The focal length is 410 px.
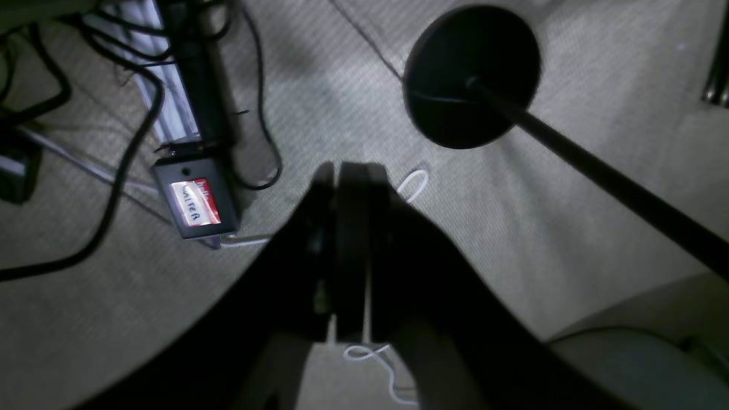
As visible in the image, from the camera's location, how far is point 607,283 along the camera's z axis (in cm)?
96.1

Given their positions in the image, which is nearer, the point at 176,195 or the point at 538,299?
the point at 176,195

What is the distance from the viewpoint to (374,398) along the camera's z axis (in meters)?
1.058

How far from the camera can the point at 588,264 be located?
920 millimetres

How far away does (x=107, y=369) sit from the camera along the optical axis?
0.860 m

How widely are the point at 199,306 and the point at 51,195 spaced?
1.057ft

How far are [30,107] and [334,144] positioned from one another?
0.445 m

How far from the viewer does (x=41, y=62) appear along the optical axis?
563 mm

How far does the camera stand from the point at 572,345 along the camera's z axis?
1.002 meters

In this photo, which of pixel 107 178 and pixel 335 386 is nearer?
pixel 107 178

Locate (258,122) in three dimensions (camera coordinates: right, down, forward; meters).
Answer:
(-0.166, -0.128, 0.649)

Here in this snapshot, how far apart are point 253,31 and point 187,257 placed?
41.7cm

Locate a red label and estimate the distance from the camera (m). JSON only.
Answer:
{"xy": [196, 204], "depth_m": 0.606}

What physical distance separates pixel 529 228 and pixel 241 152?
579mm

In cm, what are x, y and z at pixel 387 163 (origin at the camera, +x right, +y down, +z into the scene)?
(3.9, -7.0, 71.8)

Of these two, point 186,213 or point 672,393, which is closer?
point 186,213

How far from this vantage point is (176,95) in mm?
566

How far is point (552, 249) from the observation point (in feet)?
2.887
